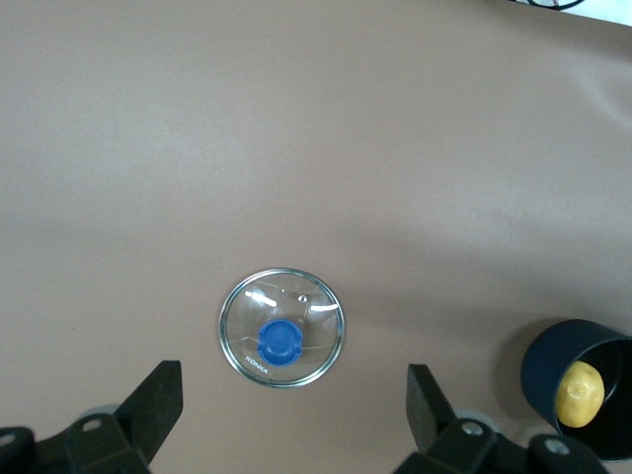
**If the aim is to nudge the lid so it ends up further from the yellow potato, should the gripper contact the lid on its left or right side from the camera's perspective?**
right

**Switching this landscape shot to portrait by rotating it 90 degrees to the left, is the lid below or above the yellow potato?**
below

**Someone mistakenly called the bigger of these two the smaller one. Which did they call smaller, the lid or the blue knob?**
the lid

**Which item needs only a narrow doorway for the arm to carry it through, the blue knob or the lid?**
the blue knob

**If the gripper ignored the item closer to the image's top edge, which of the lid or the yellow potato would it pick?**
the yellow potato

